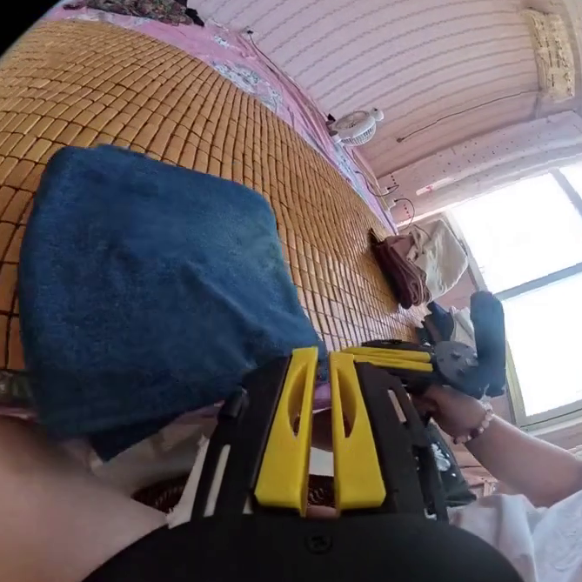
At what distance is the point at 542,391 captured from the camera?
118.7cm

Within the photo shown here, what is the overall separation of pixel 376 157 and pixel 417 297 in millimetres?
2311

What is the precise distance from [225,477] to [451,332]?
3.318ft

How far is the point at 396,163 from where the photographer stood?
254.7 centimetres

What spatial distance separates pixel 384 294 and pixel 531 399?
185.9 centimetres

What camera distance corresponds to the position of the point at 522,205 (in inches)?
67.45

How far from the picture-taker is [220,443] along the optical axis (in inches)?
2.64

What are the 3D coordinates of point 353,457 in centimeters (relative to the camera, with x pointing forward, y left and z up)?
(6.0, -1.8, -4.9)

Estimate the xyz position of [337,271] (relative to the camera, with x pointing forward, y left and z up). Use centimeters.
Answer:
(60.7, -11.3, 5.0)

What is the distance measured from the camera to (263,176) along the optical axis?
1.781ft

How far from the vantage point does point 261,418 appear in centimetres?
7.5

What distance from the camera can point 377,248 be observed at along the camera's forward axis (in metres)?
0.981

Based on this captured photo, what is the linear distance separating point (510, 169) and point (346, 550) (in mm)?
3002

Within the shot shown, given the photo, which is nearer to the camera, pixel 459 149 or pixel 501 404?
pixel 501 404

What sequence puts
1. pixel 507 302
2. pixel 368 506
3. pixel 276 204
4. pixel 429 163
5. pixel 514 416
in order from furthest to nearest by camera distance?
pixel 429 163 > pixel 507 302 > pixel 514 416 > pixel 276 204 > pixel 368 506

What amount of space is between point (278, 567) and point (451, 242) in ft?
3.960

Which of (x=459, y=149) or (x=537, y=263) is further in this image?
(x=459, y=149)

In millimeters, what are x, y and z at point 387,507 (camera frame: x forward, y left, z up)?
(43, -24, -56)

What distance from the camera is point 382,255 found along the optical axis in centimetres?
95.1

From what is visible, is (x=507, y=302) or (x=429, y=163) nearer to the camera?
(x=507, y=302)

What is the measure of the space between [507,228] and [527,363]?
1.341 metres

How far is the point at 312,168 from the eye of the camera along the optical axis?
84.6 cm

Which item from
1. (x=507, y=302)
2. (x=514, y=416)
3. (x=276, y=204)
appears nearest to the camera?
(x=276, y=204)
